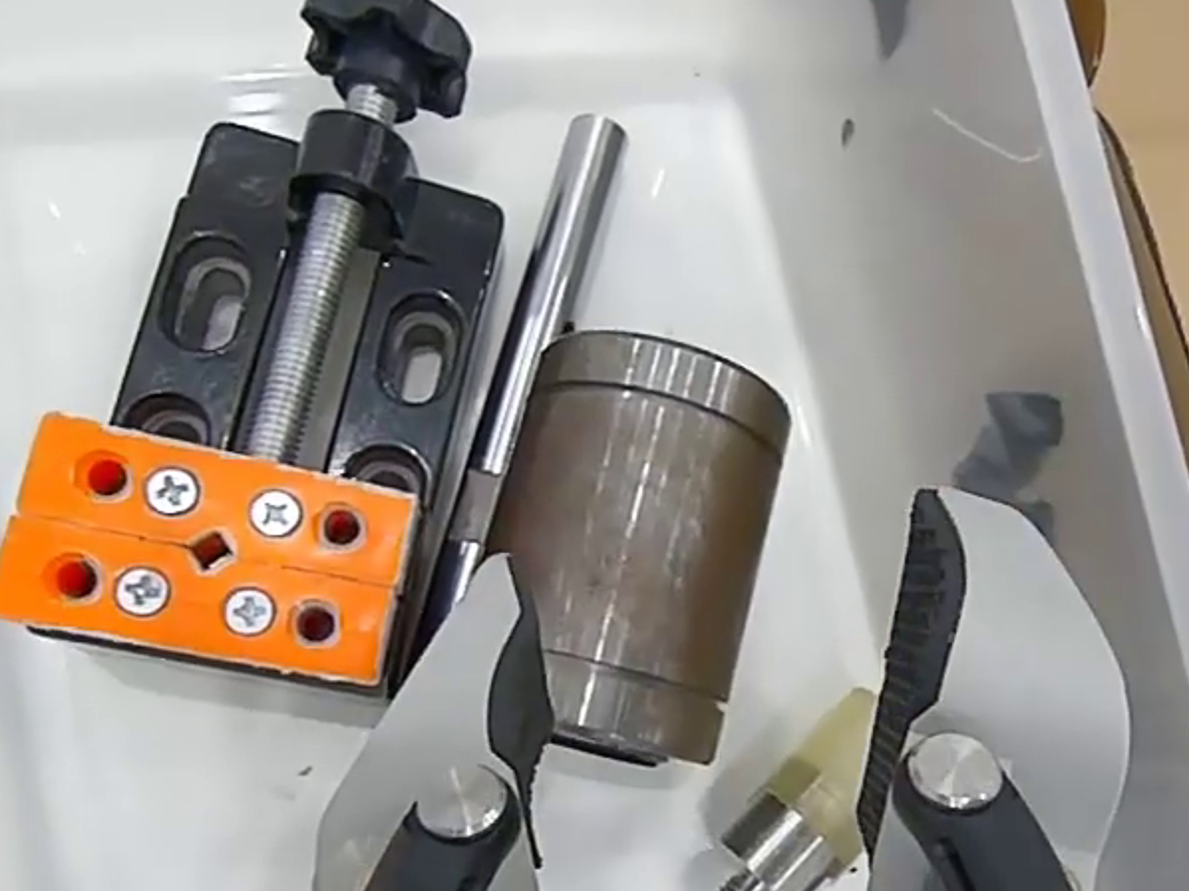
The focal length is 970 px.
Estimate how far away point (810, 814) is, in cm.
19.6
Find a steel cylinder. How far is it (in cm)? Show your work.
Position in the image: (647, 528)
Endpoints: (578, 745), (672, 343)
Size in the image = sqrt((672 - 578)**2 + (745 - 343)**2) = 413 px
Physical size ~ 7.1 cm
Depth = focal length * physical size / size in the image = 970 * 7.1 / 413 = 16.7 cm
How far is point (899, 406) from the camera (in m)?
0.21
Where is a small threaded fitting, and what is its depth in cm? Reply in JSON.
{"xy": [784, 844], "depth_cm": 19.4}
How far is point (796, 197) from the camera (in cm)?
22.6
